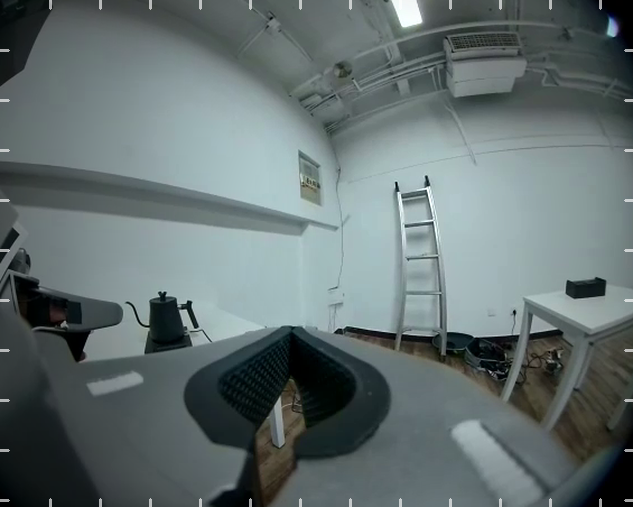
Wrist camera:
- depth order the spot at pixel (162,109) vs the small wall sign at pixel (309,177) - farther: the small wall sign at pixel (309,177)
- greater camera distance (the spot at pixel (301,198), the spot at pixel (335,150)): the spot at pixel (335,150)
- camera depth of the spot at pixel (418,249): 1.89 m
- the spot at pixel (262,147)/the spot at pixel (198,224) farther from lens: the spot at pixel (262,147)
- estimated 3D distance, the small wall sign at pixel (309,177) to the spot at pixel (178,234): 1.47 m
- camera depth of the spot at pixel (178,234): 0.81 m
